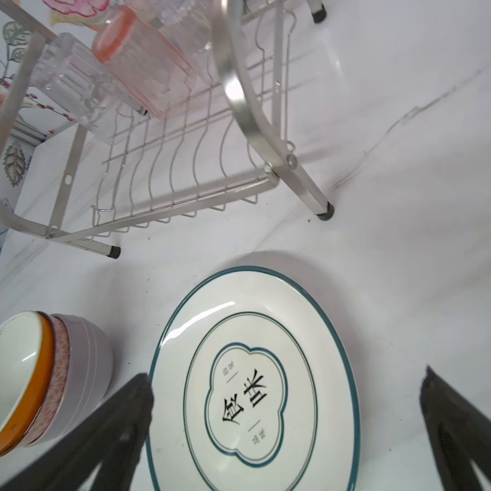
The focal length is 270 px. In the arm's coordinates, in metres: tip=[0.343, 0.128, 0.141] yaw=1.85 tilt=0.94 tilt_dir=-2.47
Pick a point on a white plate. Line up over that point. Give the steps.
White plate: pixel (254, 383)
Where the gripper would land: (361, 366)
Error right in the picture ~ -0.091 m
Error up in the picture ~ -0.014 m
Picture right, in the arm's axes = (cos(yaw), sin(yaw)) = (cos(1.85), sin(1.85)) = (-0.276, 0.961)
Picture up, in the arm's axes = (-sin(yaw), cos(yaw)) = (-0.961, -0.276)
Move = error right * picture right + error up * picture up = -0.091 * (-0.276, 0.961) + (-0.014) * (-0.961, -0.276) = (0.039, -0.084) m
New position = tip + move = (0.343, 0.128) + (0.039, -0.084) = (0.382, 0.044) m
Length of the move = sqrt(0.039**2 + (-0.084)**2) = 0.093 m
Lined up before the move (within 0.02 m)? 0.093 >= 0.02, so no
